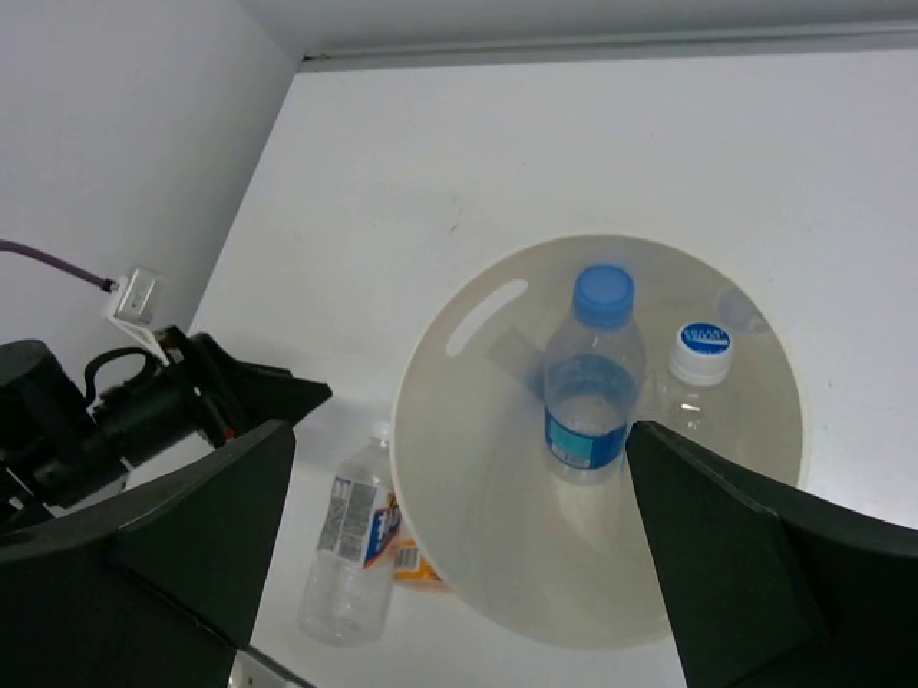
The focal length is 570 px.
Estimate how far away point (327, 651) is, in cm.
53.3
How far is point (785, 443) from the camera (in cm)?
23.1
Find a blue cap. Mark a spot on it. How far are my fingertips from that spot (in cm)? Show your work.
Where the fingertips would meet: pixel (458, 433), depth ≈ 14.9 cm
Blue cap: pixel (604, 287), depth ≈ 29.3 cm
Ahead = object depth - fingertip depth = 29.3 - 14.9 = 14.4 cm
Right of the fingertips ≈ 7.3 cm
Down from the fingertips ≈ -5.5 cm
Distance = sqrt(ahead^2 + right^2 + down^2) = sqrt(14.4^2 + 7.3^2 + (-5.5)^2) = 17.1 cm
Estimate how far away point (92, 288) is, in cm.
74.1
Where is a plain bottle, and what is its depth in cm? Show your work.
Position in the image: (349, 586)
Edges: (336, 644), (385, 422)
Span in pixels = sqrt((385 - 336)^2 + (644 - 422)^2) = 227 px
Physical span ≈ 21.4 cm
Depth = focal length * physical span / span in pixels = 570 * 21.4 / 227 = 53.7 cm
